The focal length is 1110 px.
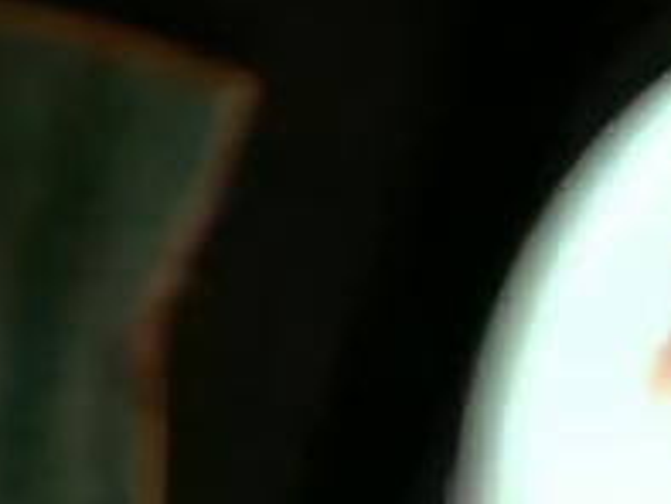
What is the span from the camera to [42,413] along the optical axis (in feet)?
0.68

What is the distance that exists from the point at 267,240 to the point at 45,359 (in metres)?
0.05

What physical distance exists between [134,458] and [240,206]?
54mm

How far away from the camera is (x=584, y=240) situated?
245 millimetres

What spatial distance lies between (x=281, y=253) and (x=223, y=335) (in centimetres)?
2.0

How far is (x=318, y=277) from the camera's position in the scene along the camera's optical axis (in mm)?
225

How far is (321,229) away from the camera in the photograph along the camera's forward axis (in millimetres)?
223

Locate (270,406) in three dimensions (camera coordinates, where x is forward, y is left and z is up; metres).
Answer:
(0.226, 0.014, -0.032)

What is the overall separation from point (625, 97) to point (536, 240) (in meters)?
0.04

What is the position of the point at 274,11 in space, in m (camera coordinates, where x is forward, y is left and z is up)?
(0.211, 0.012, 0.045)

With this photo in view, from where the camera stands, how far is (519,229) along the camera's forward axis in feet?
0.78

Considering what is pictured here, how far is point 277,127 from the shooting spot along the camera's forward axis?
0.22 m

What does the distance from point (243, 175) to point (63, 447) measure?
0.209 feet

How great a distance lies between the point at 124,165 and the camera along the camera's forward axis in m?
0.20

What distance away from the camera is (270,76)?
21.3 centimetres

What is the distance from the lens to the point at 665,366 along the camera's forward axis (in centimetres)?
26.0

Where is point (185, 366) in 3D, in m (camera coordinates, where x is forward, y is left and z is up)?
(0.217, 0.030, -0.023)

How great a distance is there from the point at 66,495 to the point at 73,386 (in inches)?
0.90
